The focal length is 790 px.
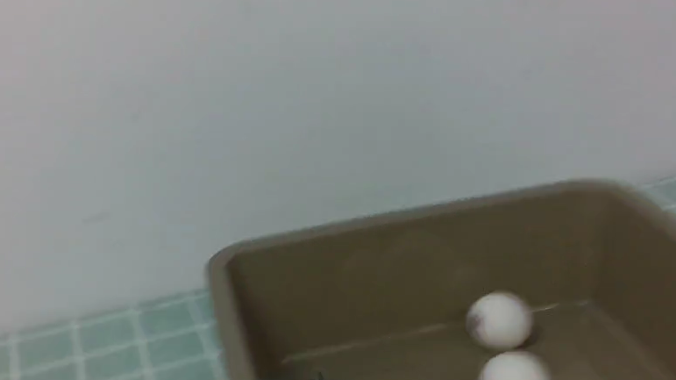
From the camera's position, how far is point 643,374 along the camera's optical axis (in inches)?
20.45

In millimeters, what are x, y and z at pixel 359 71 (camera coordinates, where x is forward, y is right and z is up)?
(629, 17, 92)

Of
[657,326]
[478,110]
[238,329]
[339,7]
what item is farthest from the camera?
[478,110]

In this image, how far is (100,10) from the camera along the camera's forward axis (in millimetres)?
534

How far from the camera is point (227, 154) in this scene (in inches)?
24.20

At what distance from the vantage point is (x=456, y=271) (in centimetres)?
57.0

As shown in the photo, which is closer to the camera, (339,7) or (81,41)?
(81,41)

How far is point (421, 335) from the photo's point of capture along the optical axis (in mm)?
575

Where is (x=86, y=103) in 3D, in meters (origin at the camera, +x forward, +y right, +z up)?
(0.556, -0.178, 0.061)

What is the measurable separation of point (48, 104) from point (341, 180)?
0.24m

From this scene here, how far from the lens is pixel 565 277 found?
587mm

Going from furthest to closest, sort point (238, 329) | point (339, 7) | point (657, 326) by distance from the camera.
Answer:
point (339, 7)
point (657, 326)
point (238, 329)

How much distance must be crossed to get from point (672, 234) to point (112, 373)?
0.39 metres

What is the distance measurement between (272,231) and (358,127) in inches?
4.38

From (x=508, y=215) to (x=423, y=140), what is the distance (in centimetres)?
13.7

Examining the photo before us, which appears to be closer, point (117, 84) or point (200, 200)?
point (117, 84)

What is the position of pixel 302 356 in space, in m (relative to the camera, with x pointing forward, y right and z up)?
(0.559, -0.025, -0.119)

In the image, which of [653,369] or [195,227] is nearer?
[653,369]

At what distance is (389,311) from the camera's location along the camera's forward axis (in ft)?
1.86

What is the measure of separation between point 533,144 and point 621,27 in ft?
0.39

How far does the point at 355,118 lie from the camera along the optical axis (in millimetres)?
645

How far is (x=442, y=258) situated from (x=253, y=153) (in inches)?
6.70

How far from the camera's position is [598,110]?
0.74m
